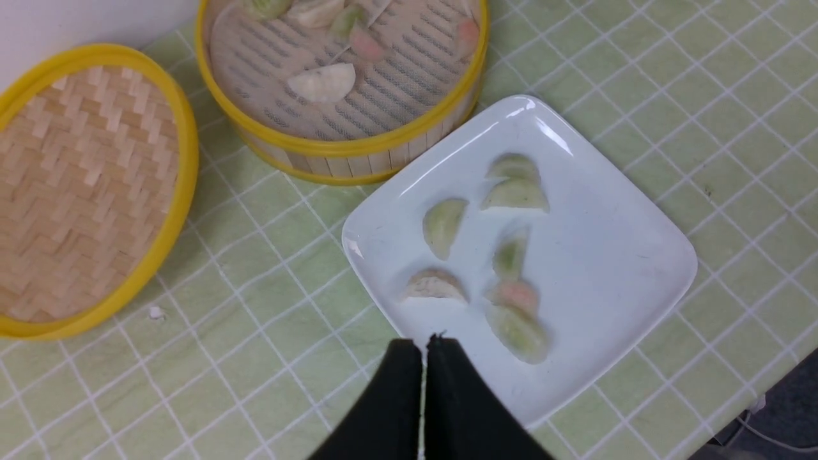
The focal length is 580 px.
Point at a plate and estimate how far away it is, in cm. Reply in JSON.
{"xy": [609, 267], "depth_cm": 49.1}
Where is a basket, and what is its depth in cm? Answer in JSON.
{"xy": [100, 147], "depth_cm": 51.2}
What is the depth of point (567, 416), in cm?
45.8
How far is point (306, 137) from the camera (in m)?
0.50
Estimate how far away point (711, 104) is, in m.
0.54
